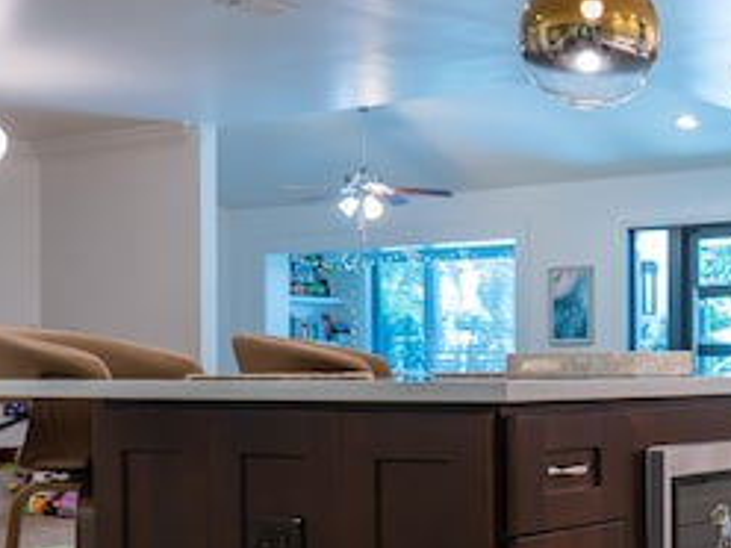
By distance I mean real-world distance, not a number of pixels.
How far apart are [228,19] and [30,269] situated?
4.14m

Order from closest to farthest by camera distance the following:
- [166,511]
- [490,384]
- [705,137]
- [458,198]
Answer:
1. [490,384]
2. [166,511]
3. [705,137]
4. [458,198]

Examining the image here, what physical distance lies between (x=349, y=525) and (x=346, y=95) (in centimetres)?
602

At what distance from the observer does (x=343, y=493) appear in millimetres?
2127

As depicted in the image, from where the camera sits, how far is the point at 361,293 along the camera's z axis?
1290cm

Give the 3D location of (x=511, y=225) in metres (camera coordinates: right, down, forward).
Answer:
(1.14, -0.38, 11.54)

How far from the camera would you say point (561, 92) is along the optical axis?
10.1ft

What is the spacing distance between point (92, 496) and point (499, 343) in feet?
30.4

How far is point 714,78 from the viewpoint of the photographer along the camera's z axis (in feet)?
24.2

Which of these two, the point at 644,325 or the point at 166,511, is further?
the point at 644,325

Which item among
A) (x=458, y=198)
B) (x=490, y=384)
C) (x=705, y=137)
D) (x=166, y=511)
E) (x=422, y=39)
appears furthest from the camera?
(x=458, y=198)

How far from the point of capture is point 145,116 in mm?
8688

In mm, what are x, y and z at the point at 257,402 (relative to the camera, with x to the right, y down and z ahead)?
(-160, 194, 2253)

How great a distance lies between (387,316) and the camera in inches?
505

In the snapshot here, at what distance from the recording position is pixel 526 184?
37.5ft

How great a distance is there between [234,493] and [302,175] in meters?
9.91

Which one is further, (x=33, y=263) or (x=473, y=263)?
(x=473, y=263)

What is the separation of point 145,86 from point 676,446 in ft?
19.0

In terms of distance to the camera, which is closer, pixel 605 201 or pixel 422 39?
pixel 422 39

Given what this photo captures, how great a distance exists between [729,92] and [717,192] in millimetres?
2692

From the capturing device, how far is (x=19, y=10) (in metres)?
6.11

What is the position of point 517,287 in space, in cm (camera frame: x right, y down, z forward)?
(119, 10, 1152)

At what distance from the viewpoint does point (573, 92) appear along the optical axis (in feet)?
10.1
